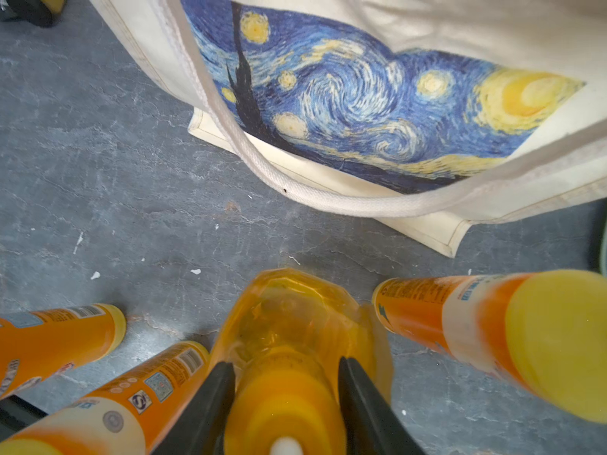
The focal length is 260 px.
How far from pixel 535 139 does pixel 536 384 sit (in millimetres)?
119

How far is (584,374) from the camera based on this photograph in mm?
98

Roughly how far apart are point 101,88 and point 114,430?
38.3cm

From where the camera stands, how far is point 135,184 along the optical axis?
30.5 cm

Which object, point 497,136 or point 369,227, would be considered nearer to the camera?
point 497,136

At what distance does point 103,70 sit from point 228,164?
219 millimetres

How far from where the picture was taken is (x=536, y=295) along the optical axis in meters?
0.114

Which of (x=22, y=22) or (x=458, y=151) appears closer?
(x=458, y=151)

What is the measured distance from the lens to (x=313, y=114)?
180mm

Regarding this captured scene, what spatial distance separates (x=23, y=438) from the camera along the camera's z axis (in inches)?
3.79

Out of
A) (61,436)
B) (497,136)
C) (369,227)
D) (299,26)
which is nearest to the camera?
(61,436)

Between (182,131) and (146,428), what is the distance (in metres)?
0.297

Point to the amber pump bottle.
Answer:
(284,311)

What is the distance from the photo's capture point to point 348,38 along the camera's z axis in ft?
0.438

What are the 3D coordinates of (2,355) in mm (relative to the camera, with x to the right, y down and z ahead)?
(-188, 74, 146)

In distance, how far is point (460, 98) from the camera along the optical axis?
0.144m

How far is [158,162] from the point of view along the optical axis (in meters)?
0.312

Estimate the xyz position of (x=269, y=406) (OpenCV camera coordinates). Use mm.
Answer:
(-9, 45, 68)
